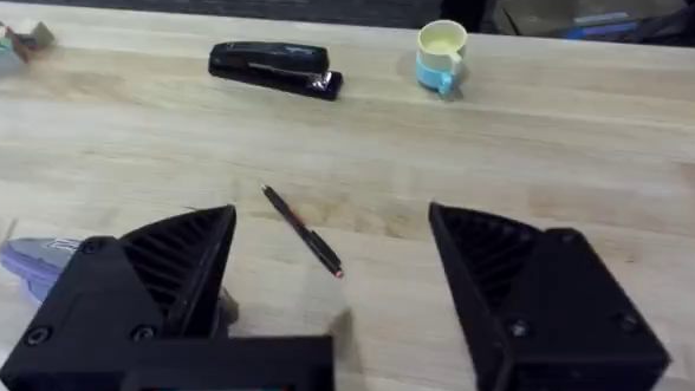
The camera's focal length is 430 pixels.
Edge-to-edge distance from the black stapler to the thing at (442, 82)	95 millimeters
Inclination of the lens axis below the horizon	63°
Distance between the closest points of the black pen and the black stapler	137 millimeters
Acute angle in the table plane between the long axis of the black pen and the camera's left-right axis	46°
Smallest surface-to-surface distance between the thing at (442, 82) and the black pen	225 millimeters
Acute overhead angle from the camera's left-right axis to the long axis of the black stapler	15°
